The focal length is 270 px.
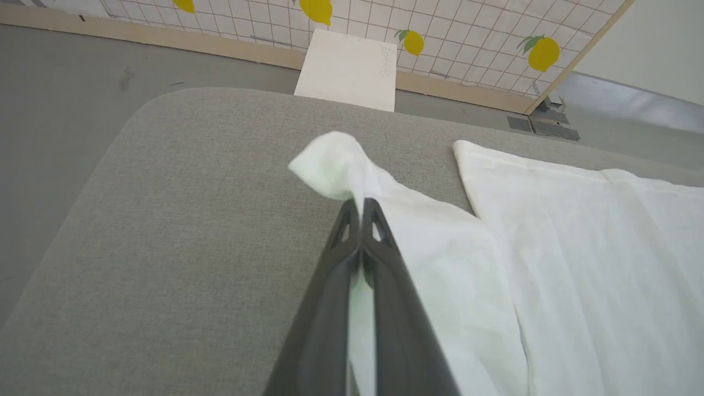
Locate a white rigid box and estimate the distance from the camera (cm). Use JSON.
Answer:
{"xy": [347, 69], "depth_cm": 64.8}

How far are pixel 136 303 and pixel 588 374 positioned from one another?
1.067 feet

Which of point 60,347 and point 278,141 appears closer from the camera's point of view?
point 60,347

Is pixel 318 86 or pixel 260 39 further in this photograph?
pixel 260 39

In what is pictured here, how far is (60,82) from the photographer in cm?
71.2

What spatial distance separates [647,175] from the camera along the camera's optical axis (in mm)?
305

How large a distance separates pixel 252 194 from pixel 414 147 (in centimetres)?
16.1

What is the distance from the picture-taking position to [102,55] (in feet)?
2.533

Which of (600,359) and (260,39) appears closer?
(600,359)

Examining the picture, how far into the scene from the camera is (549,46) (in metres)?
0.665

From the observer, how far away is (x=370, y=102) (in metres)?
0.601

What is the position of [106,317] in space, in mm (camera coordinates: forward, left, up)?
(177, 166, -87)

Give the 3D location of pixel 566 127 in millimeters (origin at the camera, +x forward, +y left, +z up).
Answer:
(874, -715, 202)

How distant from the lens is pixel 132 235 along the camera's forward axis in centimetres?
20.6

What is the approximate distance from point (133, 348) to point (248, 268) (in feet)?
0.280

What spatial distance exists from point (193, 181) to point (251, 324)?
0.424ft

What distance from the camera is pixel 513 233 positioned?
23.3 cm

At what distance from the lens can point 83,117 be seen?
66.8 centimetres
